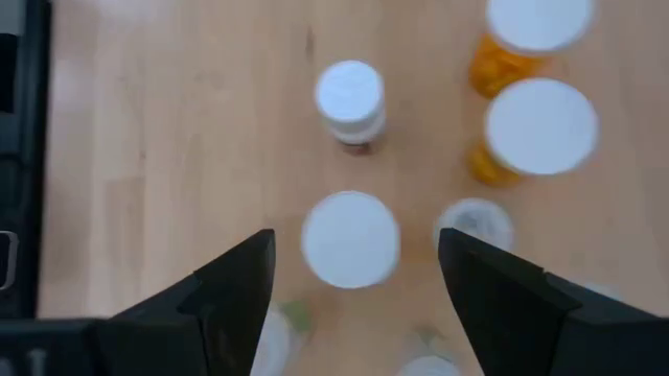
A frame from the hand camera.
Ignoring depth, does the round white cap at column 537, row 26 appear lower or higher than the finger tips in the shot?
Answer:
The round white cap at column 537, row 26 is higher in the shot.
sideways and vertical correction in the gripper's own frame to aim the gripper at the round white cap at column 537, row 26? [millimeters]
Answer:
The in-plane displacement from the gripper axis to the round white cap at column 537, row 26 amounts to 81mm to the right and 71mm up.
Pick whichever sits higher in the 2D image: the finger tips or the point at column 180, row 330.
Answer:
The finger tips are higher in the 2D image.
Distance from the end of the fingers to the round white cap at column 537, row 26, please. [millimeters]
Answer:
Right now, the round white cap at column 537, row 26 is 129mm from the gripper tips.
